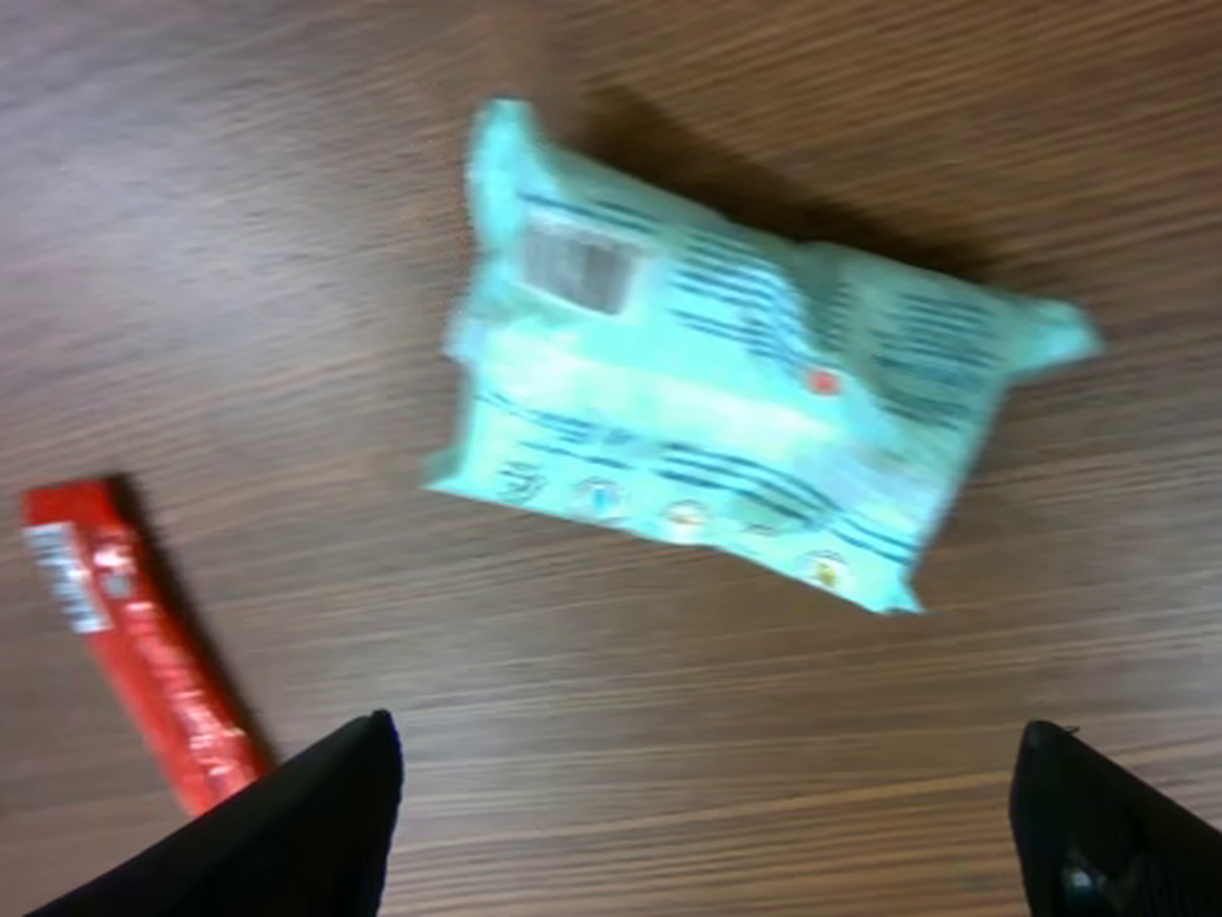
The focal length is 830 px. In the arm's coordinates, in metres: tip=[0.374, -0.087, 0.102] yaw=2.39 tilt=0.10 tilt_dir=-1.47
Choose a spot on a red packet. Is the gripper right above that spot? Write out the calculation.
Red packet: at (87, 546)
Spot straight below the gripper: (736, 485)
Error right in the picture ≈ -0.183 m
Error up in the picture ≈ -0.040 m
Picture right, in the arm's axes = (cos(yaw), sin(yaw)) = (cos(2.39), sin(2.39)) = (-0.731, 0.683)
Picture up, in the arm's axes = (-sin(yaw), cos(yaw)) = (-0.683, -0.731)
Move = error right * picture right + error up * picture up = -0.183 * (-0.731, 0.683) + (-0.040) * (-0.683, -0.731) = (0.161, -0.096) m
New position = tip + move = (0.374, -0.087) + (0.161, -0.096) = (0.535, -0.183) m
Length of the move = sqrt(0.161^2 + (-0.096)^2) = 0.187 m
Lined up (within 0.02 m)? 0.187 >= 0.02, so no
